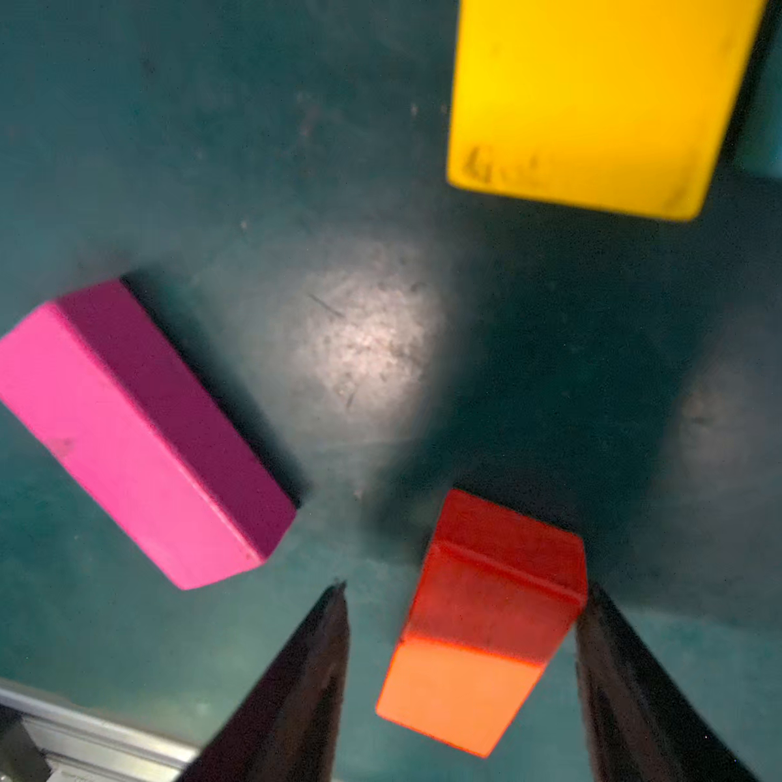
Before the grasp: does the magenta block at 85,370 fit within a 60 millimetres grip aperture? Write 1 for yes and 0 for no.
1
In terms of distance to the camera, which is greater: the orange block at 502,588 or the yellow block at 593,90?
The orange block
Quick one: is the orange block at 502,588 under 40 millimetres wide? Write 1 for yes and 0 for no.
1
